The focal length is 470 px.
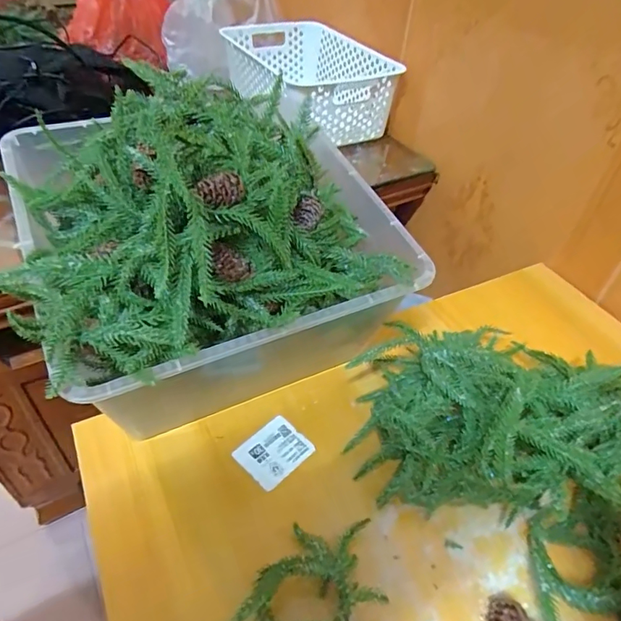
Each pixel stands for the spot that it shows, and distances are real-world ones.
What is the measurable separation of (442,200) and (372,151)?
0.146m

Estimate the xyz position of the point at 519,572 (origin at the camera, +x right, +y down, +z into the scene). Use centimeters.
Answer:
(15.8, 19.9, 35.8)

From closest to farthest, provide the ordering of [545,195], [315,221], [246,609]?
[246,609] < [315,221] < [545,195]

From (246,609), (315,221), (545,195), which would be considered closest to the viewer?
(246,609)

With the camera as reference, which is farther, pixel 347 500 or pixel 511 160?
pixel 511 160

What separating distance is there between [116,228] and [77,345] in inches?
4.18

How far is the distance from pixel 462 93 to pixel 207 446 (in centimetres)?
64.0

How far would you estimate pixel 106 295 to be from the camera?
303 mm

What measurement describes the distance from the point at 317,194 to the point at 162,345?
175 mm

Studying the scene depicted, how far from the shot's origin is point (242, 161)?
12.69 inches

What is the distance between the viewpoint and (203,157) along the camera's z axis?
1.026 feet

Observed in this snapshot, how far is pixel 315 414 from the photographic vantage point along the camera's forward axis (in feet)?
1.480

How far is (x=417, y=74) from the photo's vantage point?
0.753 m

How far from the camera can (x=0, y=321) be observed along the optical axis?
533 mm

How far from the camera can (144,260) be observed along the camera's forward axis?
314mm

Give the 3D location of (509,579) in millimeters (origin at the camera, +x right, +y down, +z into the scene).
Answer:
(150, 202, 355)

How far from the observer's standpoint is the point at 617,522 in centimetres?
36.9

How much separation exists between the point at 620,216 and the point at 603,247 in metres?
0.042

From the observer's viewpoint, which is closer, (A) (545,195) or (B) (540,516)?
(B) (540,516)

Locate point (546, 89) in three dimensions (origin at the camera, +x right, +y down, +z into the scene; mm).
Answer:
(302, -283, 605)

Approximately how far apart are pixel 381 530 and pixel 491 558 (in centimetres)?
8.6

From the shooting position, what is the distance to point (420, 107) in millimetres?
780

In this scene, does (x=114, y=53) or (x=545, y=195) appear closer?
(x=545, y=195)
